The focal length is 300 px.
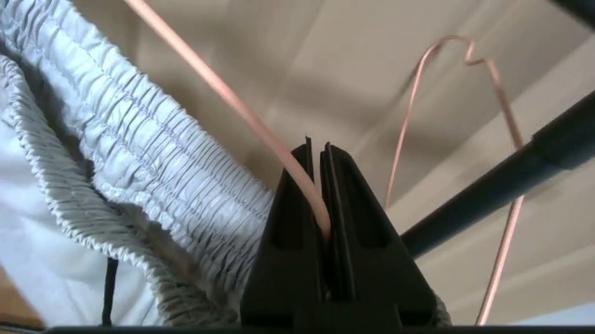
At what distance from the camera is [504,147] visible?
17.98 inches

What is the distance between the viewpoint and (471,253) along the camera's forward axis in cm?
66.4

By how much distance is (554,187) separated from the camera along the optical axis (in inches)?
19.38

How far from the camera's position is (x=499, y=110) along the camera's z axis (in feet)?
1.297

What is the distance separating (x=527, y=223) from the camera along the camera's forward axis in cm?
55.9

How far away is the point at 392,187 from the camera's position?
0.537 metres

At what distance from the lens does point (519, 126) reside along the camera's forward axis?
1.364 ft

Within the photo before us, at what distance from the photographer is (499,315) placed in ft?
2.737

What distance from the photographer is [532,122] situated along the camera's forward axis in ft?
1.338
